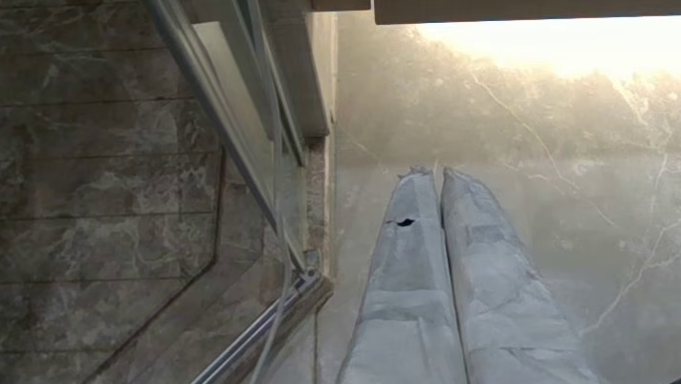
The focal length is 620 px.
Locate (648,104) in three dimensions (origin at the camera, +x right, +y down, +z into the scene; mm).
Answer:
(387, -110, 767)

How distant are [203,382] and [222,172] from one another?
9.55 inches

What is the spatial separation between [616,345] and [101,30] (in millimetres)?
729

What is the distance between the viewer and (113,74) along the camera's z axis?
79.3 cm

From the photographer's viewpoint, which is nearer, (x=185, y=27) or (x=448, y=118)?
(x=185, y=27)

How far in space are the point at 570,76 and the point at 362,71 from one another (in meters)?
0.266

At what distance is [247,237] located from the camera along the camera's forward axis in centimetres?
70.0

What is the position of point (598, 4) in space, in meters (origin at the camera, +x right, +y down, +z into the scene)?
(0.243, -0.178, 0.583)

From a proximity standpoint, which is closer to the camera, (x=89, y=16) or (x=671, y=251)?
(x=671, y=251)

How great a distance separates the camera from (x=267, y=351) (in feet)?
2.109

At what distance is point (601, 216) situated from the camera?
711 millimetres

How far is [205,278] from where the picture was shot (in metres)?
0.674

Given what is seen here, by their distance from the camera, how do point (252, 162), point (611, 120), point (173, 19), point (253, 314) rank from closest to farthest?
point (173, 19) → point (252, 162) → point (253, 314) → point (611, 120)

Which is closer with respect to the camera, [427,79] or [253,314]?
[253,314]

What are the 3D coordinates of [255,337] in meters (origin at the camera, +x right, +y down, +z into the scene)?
(-0.089, 0.149, 0.635)

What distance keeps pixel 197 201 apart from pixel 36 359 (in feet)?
0.750

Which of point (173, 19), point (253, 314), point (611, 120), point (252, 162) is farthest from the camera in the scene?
point (611, 120)

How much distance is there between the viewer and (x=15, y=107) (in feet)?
2.558

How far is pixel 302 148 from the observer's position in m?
0.708

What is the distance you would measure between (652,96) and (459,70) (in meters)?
0.248

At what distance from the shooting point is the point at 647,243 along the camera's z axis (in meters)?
0.696

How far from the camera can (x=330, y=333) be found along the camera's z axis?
671 mm

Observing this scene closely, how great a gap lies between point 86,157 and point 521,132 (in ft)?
1.708
